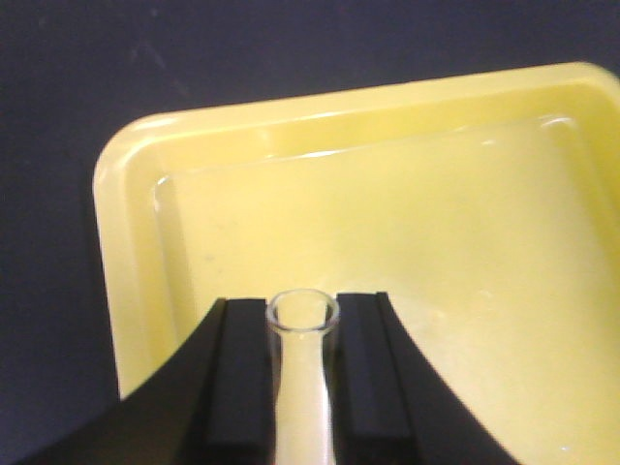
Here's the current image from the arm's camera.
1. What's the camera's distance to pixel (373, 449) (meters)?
0.069 m
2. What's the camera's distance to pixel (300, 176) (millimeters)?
283 mm
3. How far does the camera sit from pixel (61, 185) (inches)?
10.1 in
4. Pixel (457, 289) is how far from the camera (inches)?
11.1 in
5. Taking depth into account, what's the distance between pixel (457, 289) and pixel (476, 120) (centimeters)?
10.6 cm
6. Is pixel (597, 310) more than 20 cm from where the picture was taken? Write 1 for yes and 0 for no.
1
